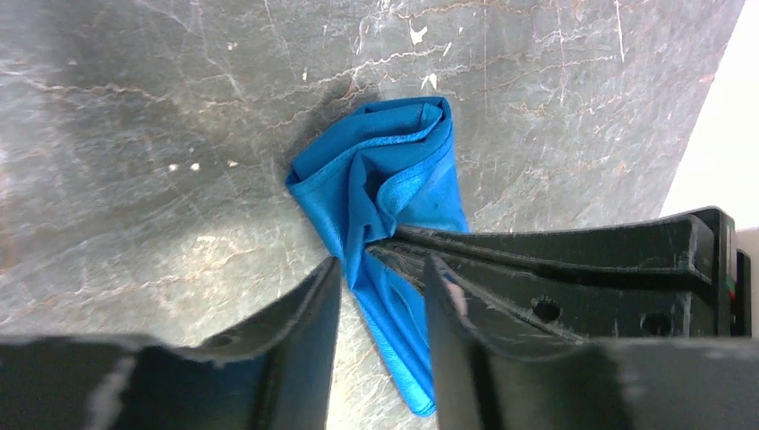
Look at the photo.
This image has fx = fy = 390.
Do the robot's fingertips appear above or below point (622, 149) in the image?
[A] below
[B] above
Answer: [A] below
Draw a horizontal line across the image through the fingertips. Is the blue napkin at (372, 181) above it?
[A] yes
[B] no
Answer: [A] yes
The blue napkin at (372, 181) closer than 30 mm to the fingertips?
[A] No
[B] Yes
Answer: [A] No
